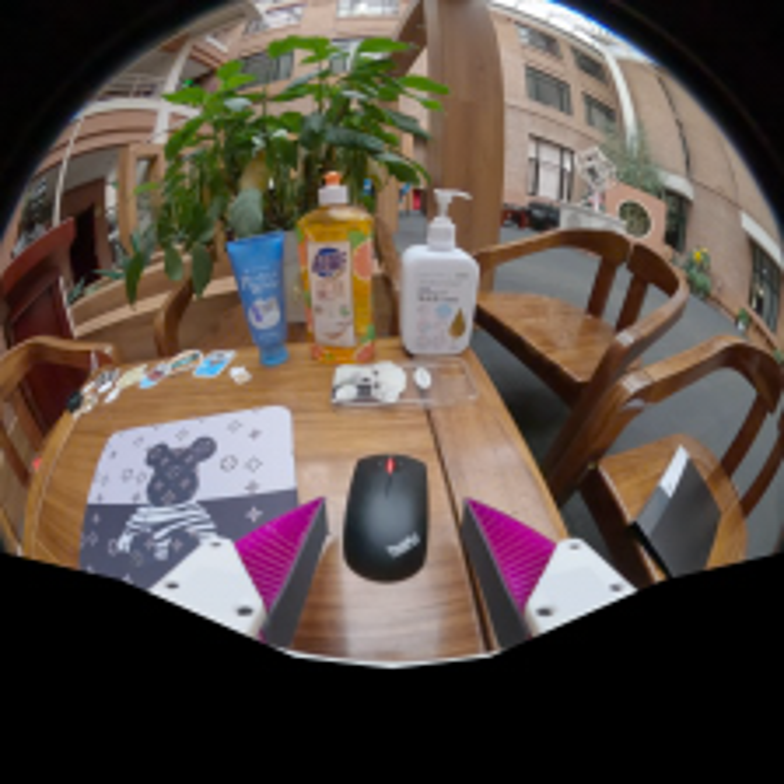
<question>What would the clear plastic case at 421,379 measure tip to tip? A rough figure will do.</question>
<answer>about 0.15 metres</answer>
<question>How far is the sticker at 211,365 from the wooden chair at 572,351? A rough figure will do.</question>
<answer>about 0.82 metres</answer>
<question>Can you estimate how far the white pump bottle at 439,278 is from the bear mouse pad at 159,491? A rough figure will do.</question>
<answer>about 0.36 metres</answer>
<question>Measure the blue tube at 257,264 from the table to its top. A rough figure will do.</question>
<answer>about 0.15 metres</answer>
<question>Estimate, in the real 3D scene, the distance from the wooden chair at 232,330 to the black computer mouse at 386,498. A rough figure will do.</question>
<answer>about 0.83 metres</answer>
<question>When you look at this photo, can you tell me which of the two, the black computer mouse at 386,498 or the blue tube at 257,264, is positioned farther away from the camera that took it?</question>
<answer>the blue tube</answer>
